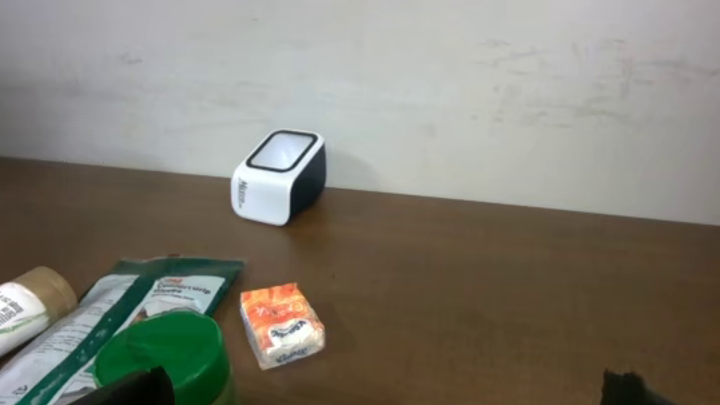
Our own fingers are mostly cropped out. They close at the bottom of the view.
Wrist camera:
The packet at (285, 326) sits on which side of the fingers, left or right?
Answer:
left
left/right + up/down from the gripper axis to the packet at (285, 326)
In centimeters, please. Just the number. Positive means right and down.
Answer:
(-7.1, 13.1)
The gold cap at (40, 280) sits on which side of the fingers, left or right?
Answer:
left
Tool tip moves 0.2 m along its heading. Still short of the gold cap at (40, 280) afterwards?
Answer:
yes
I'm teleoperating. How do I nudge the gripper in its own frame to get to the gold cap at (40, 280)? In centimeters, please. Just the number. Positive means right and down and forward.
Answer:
(-27.9, 10.8, 23.7)
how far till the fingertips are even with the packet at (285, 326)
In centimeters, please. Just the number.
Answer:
20.6
